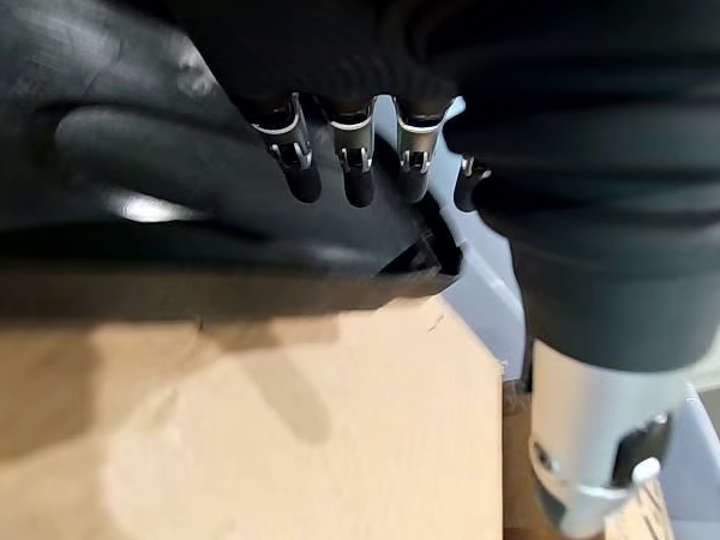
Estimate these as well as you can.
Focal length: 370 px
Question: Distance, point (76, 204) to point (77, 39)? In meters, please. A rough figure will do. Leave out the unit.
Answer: 0.07

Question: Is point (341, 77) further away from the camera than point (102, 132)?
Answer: No.

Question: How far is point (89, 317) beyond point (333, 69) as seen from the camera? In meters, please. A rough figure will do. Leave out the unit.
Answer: 0.04

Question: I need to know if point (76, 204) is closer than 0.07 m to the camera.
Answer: No.

